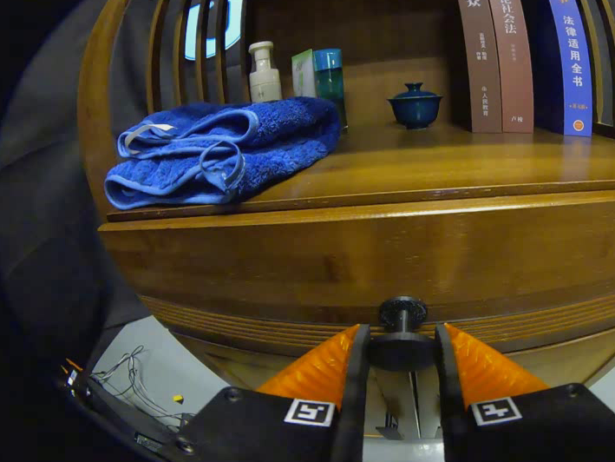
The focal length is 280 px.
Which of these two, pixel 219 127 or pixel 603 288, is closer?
pixel 603 288

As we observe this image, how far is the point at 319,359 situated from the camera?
11.1cm

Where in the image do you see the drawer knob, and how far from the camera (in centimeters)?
(403, 337), 11.3 centimeters

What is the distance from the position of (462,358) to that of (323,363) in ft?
0.19

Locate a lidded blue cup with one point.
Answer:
(415,105)

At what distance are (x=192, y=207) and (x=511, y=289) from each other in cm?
19.3

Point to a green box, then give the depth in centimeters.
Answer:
(303,71), 33.4 centimeters

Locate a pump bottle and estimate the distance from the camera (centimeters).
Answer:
[264,73], 34.0 centimeters

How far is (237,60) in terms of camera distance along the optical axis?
40.4 centimetres

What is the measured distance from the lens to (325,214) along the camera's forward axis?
5.26 inches

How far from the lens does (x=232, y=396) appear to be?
0.07m

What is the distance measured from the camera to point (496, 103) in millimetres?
223

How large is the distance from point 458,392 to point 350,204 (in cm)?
10.5

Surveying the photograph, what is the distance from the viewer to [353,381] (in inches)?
3.56

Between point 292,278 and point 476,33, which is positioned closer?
point 292,278

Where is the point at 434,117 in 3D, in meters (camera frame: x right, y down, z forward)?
(0.152, -0.168, 0.308)

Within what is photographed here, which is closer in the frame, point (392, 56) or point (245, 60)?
point (392, 56)

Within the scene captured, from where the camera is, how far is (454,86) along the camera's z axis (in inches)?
13.75

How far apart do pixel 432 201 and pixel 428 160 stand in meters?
0.07

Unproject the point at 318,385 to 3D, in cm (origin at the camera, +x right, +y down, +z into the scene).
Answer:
(-0.1, 6.5, 9.2)

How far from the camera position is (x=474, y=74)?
0.22 m
